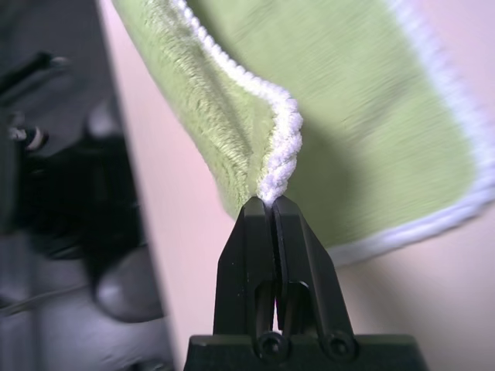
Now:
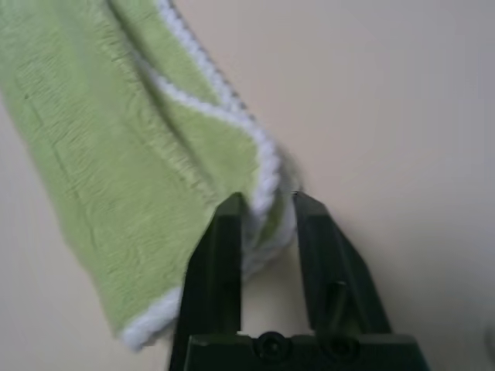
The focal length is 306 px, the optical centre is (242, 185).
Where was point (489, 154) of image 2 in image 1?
out of view
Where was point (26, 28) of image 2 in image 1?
out of view
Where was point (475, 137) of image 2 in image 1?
out of view
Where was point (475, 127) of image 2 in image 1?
out of view
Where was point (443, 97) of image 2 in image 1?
out of view
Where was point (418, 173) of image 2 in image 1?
out of view
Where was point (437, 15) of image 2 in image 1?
out of view
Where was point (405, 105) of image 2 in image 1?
out of view
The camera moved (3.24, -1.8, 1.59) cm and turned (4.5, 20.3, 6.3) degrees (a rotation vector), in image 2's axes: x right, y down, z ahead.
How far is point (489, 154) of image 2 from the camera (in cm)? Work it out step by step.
Same point in image 1: out of view, so can't triangulate
Depth ≈ 16.6 cm
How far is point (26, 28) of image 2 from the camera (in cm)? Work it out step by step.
Same point in image 1: out of view, so can't triangulate
Depth ≈ 19.3 cm
